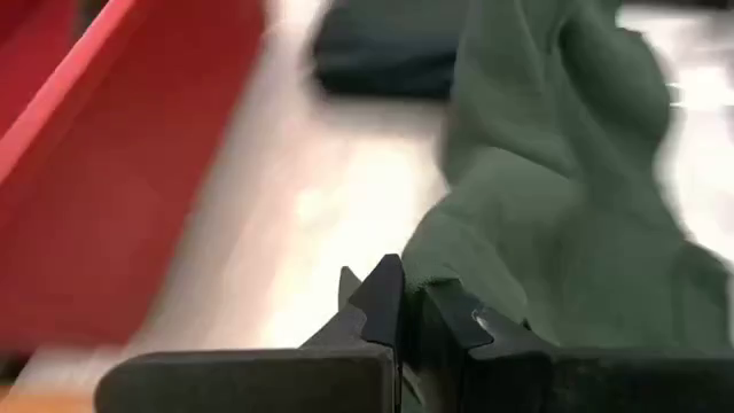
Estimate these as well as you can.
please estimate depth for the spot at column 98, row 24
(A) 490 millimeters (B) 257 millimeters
B
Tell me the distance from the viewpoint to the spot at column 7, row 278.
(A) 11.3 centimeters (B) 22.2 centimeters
B
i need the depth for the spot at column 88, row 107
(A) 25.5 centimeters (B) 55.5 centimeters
A
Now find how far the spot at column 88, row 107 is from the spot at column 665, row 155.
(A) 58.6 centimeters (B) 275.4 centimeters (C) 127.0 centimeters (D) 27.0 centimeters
A
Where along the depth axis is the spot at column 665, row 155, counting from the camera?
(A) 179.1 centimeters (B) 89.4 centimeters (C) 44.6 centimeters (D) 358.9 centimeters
C
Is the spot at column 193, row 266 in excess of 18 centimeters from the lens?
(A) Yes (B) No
A
